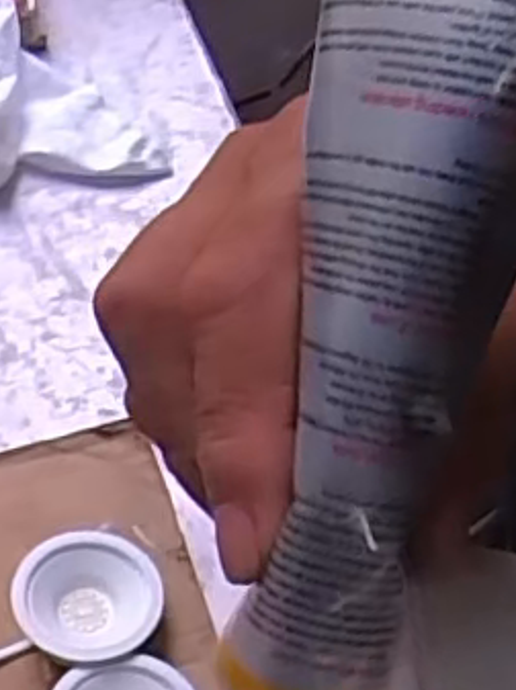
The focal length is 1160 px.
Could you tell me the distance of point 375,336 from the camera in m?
0.160

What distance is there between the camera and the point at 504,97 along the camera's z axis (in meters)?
0.156

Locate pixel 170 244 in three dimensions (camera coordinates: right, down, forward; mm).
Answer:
(-14, -17, 195)

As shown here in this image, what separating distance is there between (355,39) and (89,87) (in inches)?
26.01

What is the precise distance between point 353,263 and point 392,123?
19 mm

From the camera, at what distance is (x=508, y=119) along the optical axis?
0.513ft

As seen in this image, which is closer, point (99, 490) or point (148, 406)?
point (148, 406)

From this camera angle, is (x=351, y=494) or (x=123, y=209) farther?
(x=123, y=209)

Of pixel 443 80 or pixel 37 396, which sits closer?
pixel 443 80

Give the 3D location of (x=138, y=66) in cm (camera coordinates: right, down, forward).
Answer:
(-8.3, -19.0, 81.6)

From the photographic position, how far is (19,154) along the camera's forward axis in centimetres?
74.8

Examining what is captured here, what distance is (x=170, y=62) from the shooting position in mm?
817

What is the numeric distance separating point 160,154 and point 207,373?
59.2 centimetres

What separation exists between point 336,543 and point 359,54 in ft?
0.227

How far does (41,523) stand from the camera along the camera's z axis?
60.8cm

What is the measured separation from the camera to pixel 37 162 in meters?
0.749

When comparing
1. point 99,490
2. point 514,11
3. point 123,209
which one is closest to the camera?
point 514,11

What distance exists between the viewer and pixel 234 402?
17.5cm

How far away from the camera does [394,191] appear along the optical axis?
0.160m

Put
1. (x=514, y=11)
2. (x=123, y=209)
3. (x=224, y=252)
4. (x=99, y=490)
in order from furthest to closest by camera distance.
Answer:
(x=123, y=209)
(x=99, y=490)
(x=224, y=252)
(x=514, y=11)

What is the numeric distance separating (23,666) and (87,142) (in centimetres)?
35.5

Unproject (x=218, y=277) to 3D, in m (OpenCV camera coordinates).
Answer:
(-0.006, -0.010, 0.179)

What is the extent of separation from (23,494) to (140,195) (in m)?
0.221
